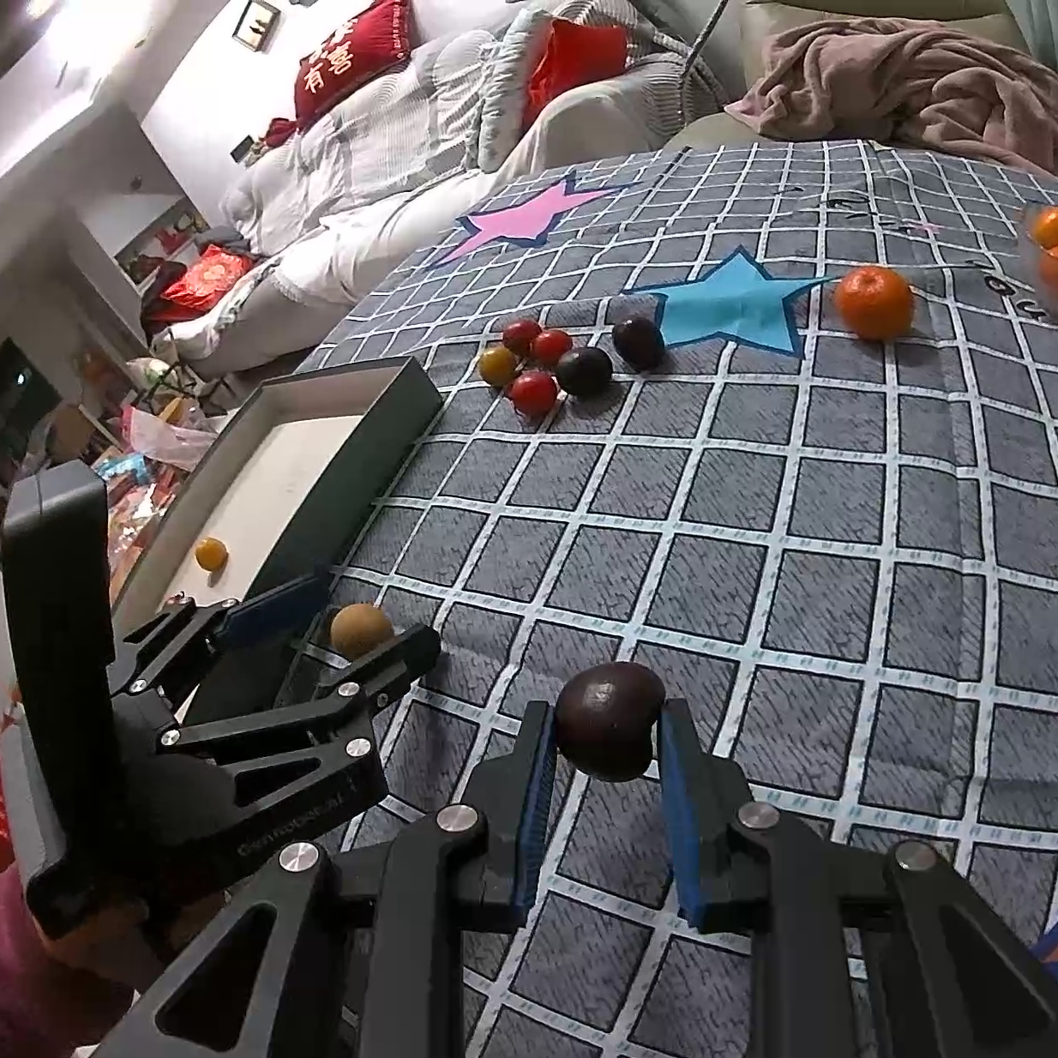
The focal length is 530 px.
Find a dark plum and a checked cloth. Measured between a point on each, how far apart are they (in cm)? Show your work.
Dark plum: pixel (610, 731), depth ≈ 11.1 cm
Checked cloth: pixel (874, 558), depth ≈ 16.0 cm
Difference across the image ≈ 9.8 cm
Depth difference = 16.0 - 11.1 = 4.9 cm
Total distance = sqrt(difference across the image^2 + depth difference^2) = sqrt(9.8^2 + 4.9^2) = 11.0 cm
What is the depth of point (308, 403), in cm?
33.9
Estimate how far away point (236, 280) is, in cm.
173.0
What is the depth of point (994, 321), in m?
0.195
